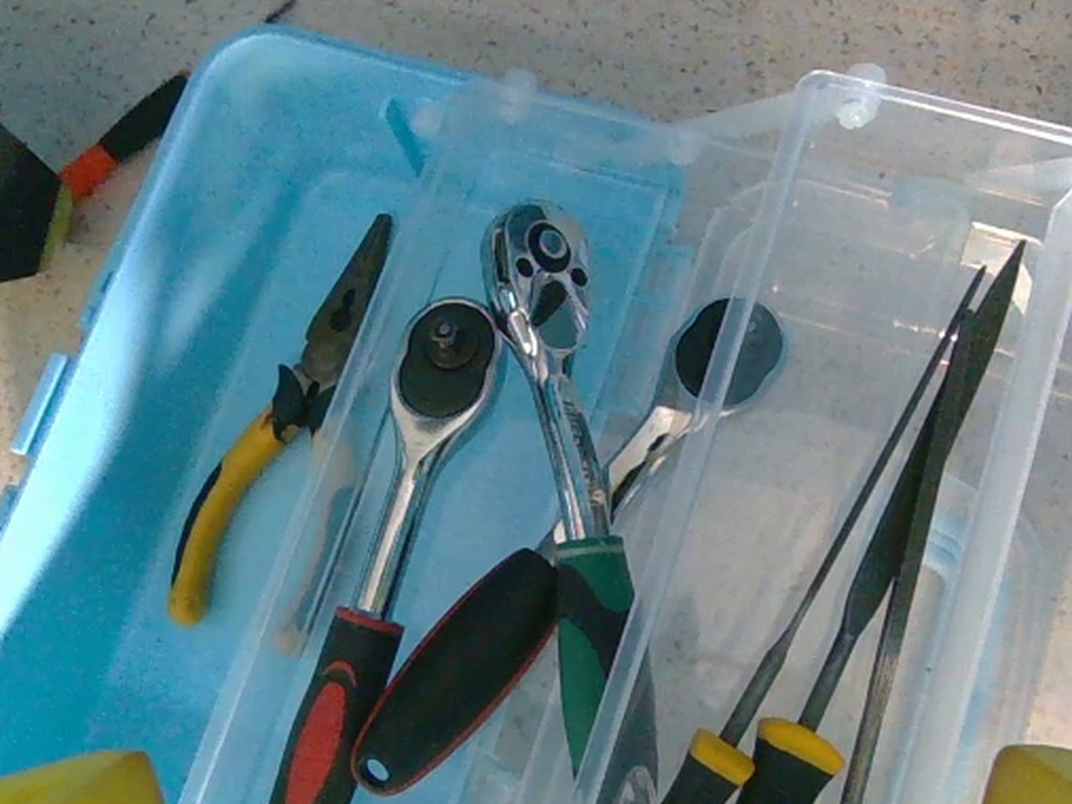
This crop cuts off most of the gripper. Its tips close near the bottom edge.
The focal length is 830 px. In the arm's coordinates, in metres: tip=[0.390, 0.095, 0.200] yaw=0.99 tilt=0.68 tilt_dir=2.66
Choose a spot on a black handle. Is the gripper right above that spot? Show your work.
Black handle: pixel (459, 667)
Going straight down, the gripper lands at: (601, 732)
Gap right in the image ~ -0.034 m
Gap up in the image ~ 0.014 m
Image right, in the arm's axes = (cos(yaw), sin(yaw)) = (cos(0.99), sin(0.99)) = (0.549, 0.836)
Image up, in the arm's axes = (-sin(yaw), cos(yaw)) = (-0.836, 0.549)
Move = gap right * image right + gap up * image up = -0.034 * (0.549, 0.836) + 0.014 * (-0.836, 0.549) = (-0.030, -0.021) m
New position = tip + move = (0.390, 0.095) + (-0.030, -0.021) = (0.360, 0.074) m
Length of the move = sqrt((-0.030)**2 + (-0.021)**2) = 0.037 m
Lined up (within 0.02 m)? 0.037 >= 0.02, so no
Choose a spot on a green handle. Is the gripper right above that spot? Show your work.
Green handle: pixel (584, 627)
Going straight down, the gripper lands at: (601, 732)
Gap right in the image ~ -0.004 m
Gap up in the image ~ 0.022 m
Image right, in the arm's axes = (cos(yaw), sin(yaw)) = (cos(0.99), sin(0.99)) = (0.549, 0.836)
Image up, in the arm's axes = (-sin(yaw), cos(yaw)) = (-0.836, 0.549)
Move = gap right * image right + gap up * image up = -0.004 * (0.549, 0.836) + 0.022 * (-0.836, 0.549) = (-0.021, 0.009) m
New position = tip + move = (0.390, 0.095) + (-0.021, 0.009) = (0.369, 0.104) m
Length of the move = sqrt((-0.021)**2 + 0.009**2) = 0.023 m
Lined up (within 0.02 m)? 0.023 >= 0.02, so no
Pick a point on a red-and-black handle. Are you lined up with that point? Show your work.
Red-and-black handle: pixel (311, 752)
Going straight down, the gripper lands at: (601, 732)
Gap right in the image ~ -0.069 m
Gap up in the image ~ -0.006 m
Image right, in the arm's axes = (cos(yaw), sin(yaw)) = (cos(0.99), sin(0.99)) = (0.549, 0.836)
Image up, in the arm's axes = (-sin(yaw), cos(yaw)) = (-0.836, 0.549)
Move = gap right * image right + gap up * image up = -0.069 * (0.549, 0.836) + (-0.006) * (-0.836, 0.549) = (-0.033, -0.061) m
New position = tip + move = (0.390, 0.095) + (-0.033, -0.061) = (0.357, 0.034) m
Length of the move = sqrt((-0.033)**2 + (-0.061)**2) = 0.069 m
Lined up (within 0.02 m)? 0.069 >= 0.02, so no
